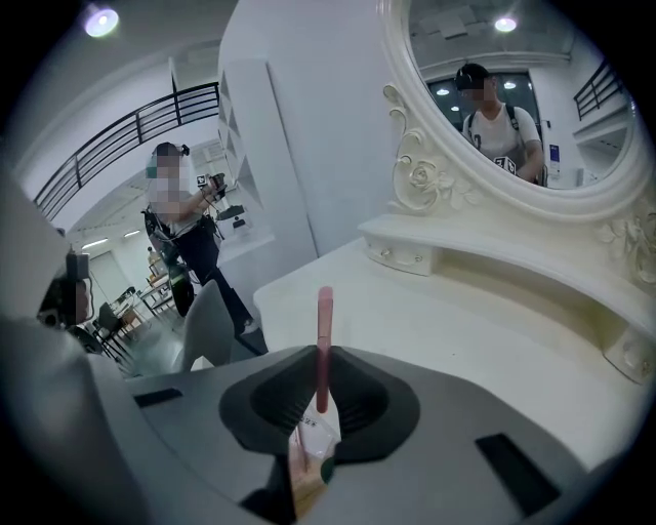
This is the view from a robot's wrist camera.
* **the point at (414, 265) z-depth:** 292 millimetres
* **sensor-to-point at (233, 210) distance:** 1807 millimetres
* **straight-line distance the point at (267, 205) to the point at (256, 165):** 229 millimetres
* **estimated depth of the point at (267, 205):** 807 millimetres
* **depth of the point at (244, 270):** 842 millimetres
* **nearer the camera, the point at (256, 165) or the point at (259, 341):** the point at (256, 165)
